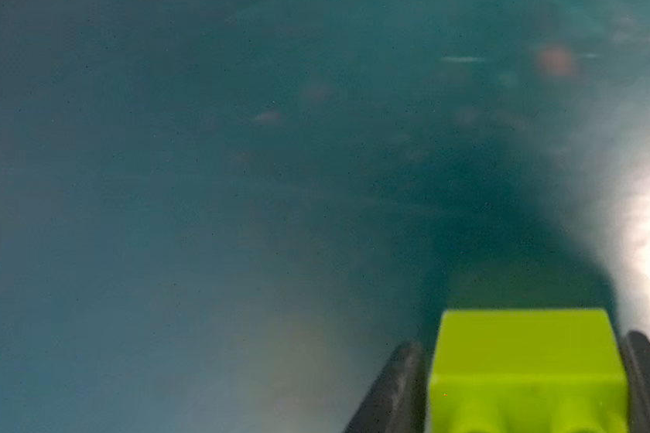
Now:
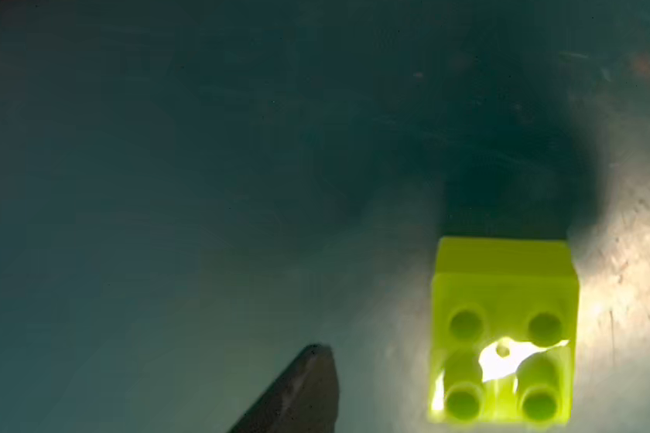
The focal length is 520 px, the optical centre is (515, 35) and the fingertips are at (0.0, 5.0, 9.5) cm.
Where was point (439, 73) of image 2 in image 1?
[293, 112]
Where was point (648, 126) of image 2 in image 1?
[574, 137]
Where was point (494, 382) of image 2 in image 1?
out of view
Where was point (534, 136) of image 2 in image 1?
[430, 173]
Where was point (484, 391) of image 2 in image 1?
out of view
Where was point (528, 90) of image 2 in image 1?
[405, 115]
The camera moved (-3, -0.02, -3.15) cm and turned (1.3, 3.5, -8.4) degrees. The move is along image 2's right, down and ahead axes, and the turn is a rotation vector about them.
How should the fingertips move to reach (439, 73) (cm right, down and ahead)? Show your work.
In image 1: (293, 112)
Lens distortion: small
Without the rotation = (293, 112) rotated by (-1.3, -3.5, 8.4) degrees = (244, 90)
Parallax in x = 244 - 439 = -195 px
Pixels from centre = 244 - 515 = -271 px
Depth = (focal length · move right - pixels from centre · move ahead) / parallax = (520 · (-3) - (-271) · (-3.15)) / (-195) = (-1560 - 853.65) / (-195) = -2413.65 / (-195) = 12.4 cm
Right of the camera = (x - centre x) · depth / focal length = (439 - 515) · 12.4 / 520 = -1.8 cm
Down from the camera = (y - centre y) · depth / focal length = (73 - 35) · 12.4 / 520 = 0.9 cm
From the fingertips = (right, down, depth) - fingertips = (-1.8, 0.9, 12.4) - (0.0, 5.0, 9.5) = (-1.8, -4.1, 2.9) cm
Between the fingers? no
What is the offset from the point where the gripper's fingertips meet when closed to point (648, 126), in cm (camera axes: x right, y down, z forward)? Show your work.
In image 1: (574, 137)
Lens distortion: small
Without the rotation = (574, 137) rotated by (-1.3, -3.5, 8.4) degrees = (526, 154)
Parallax in x = 526 - 648 = -122 px
Pixels from centre = 526 - 515 = 11 px
Depth = (focal length · move right - pixels from centre · move ahead) / parallax = (520 · (-3) - 11 · (-3.15)) / (-122) = (-1560 - (-34.65)) / (-122) = -1525.35 / (-122) = 12.5 cm
Right of the camera ≈ 3.2 cm
Down from the camera ≈ 2.0 cm
From the fingertips = (right, down, depth) - fingertips = (3.2, 2.0, 12.5) - (0.0, 5.0, 9.5) = (3.2, -3.0, 3.0) cm
Between the fingers? no
